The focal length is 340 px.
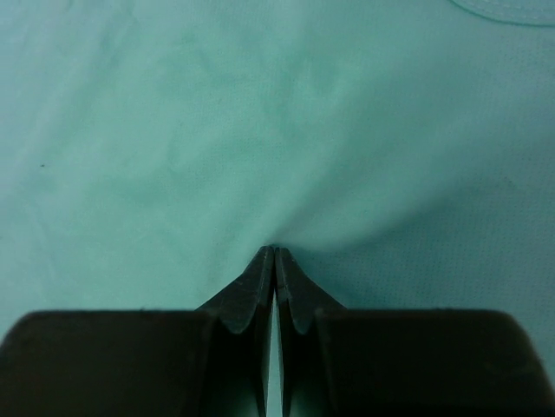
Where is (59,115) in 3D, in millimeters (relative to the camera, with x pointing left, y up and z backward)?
(128, 55, -200)

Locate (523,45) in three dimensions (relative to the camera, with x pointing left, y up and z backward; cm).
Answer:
(-8.7, 5.7, -11.8)

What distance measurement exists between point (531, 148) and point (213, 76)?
0.134 metres

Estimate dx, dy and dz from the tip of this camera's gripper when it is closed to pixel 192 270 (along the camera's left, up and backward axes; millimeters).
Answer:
(37, -12, -16)

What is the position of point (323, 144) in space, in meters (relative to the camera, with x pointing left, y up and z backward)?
(-0.020, 0.026, -0.143)

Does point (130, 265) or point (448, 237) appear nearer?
point (448, 237)

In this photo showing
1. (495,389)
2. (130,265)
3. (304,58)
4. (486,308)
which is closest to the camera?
(495,389)

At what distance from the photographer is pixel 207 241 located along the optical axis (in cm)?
16.3

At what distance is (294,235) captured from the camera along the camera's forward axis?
5.78 inches

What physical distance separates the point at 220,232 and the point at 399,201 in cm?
8.0

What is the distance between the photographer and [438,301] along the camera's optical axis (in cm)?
12.7

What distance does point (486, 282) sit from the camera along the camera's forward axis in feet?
0.397

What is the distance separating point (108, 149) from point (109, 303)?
8.4 cm

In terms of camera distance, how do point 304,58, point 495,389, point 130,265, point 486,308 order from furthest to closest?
point 130,265
point 304,58
point 486,308
point 495,389

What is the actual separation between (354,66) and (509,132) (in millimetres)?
63

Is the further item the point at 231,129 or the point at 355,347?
the point at 231,129

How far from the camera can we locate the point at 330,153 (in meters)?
0.142

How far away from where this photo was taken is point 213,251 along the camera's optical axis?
16.1cm

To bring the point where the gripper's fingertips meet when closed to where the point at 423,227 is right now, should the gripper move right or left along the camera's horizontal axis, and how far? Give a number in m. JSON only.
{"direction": "right", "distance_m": 0.059}

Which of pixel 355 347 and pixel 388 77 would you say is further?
pixel 388 77

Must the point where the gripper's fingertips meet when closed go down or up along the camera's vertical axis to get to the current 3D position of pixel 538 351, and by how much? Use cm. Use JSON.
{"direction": "down", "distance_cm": 3.0}

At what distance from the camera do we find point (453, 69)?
126 millimetres

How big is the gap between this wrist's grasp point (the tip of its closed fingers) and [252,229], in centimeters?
1.2

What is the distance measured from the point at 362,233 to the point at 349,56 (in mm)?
73

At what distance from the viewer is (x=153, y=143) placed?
0.175 meters

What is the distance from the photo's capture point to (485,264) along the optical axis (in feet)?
0.397

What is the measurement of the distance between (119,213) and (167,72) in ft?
0.256
